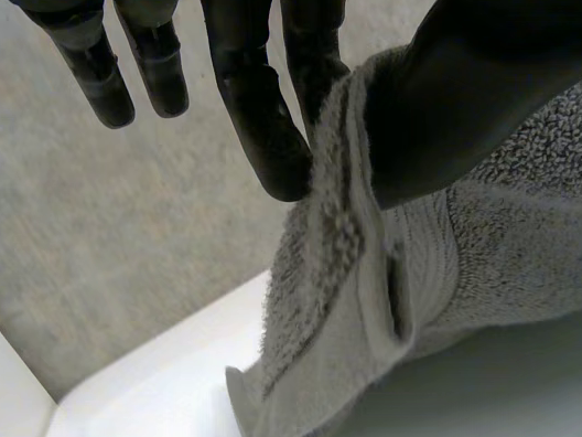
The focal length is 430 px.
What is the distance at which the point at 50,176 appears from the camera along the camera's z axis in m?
0.62

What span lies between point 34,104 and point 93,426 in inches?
16.99

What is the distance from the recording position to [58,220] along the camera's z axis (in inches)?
24.67

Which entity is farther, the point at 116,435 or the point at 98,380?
the point at 98,380

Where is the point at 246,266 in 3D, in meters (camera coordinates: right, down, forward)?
(-0.074, 0.080, 0.716)

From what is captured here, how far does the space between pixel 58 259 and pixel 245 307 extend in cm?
28.2

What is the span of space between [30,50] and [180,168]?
0.25 metres

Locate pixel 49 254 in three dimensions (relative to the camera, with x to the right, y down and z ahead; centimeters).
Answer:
(-35.1, 5.2, 62.7)

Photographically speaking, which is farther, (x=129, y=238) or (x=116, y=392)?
(x=129, y=238)

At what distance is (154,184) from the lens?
662mm

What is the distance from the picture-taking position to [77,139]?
0.62m

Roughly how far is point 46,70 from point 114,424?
0.47 meters

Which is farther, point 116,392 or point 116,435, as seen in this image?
point 116,392

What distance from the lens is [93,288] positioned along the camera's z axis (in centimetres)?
64.9

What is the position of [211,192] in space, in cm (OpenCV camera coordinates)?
(-12.6, -4.0, 68.9)

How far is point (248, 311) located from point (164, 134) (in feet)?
0.97

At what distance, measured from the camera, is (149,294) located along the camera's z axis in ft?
2.21

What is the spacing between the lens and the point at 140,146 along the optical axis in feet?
2.13

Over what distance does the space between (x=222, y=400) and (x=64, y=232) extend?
36.8 cm

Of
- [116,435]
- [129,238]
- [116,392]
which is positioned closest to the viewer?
[116,435]

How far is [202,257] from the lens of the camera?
69.4 centimetres

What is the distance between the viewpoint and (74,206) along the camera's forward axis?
0.63 metres

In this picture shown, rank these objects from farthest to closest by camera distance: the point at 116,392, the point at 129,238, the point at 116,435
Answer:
the point at 129,238 > the point at 116,392 > the point at 116,435
